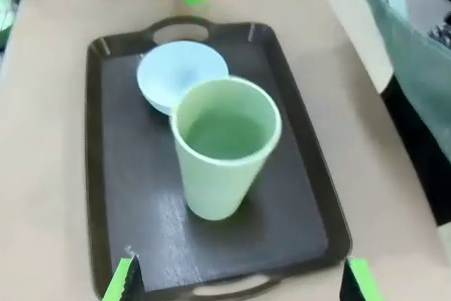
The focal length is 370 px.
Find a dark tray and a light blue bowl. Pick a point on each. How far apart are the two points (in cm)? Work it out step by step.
Dark tray: pixel (288, 230), depth ≈ 42.0 cm
Light blue bowl: pixel (176, 66), depth ≈ 45.2 cm
Offset in the image plane ≈ 24.4 cm
Depth offset = 45.2 - 42.0 = 3.2 cm
Distance = √(offset in the image plane² + depth offset²) = √(24.4² + 3.2²) = 24.6 cm
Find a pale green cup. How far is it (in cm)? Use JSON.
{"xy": [225, 122], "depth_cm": 35.9}
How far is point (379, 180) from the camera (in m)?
0.47
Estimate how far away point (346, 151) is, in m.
0.49
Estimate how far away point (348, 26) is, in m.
1.94
